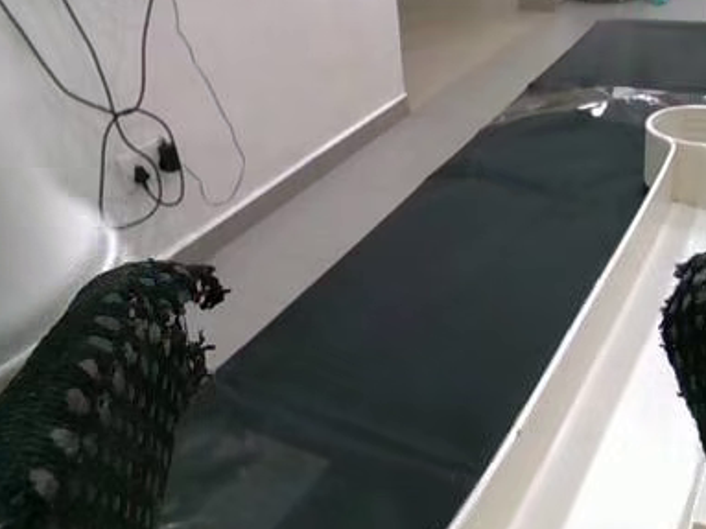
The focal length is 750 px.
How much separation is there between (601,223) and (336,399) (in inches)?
6.46

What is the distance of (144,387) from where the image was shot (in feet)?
0.261

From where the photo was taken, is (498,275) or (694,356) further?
(498,275)

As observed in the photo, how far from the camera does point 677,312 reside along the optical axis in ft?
0.305

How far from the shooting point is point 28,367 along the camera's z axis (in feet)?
0.244

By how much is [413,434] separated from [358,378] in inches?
1.42

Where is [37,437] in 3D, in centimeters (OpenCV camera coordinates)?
(-2.7, 1.5, 6.5)

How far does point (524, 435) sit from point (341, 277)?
0.124m

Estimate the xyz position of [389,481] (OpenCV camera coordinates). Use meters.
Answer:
(0.011, 0.065, 0.226)

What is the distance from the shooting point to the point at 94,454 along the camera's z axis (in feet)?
0.226

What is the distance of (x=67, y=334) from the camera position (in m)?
0.078

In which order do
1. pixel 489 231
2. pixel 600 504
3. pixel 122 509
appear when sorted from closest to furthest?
pixel 122 509, pixel 600 504, pixel 489 231

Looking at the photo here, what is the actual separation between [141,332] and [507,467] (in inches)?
6.69

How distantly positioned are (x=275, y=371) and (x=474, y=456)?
0.086 meters

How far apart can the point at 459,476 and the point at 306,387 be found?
0.229 feet

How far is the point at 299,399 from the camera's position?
10.48 inches

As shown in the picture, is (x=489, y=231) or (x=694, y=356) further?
(x=489, y=231)

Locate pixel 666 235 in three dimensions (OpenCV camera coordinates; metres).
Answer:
(0.150, -0.014, 0.356)

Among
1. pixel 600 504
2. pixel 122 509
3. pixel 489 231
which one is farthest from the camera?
pixel 489 231

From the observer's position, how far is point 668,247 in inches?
13.72

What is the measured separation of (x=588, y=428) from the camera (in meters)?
0.265

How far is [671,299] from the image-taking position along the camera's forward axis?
0.097 meters

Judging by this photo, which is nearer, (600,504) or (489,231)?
(600,504)
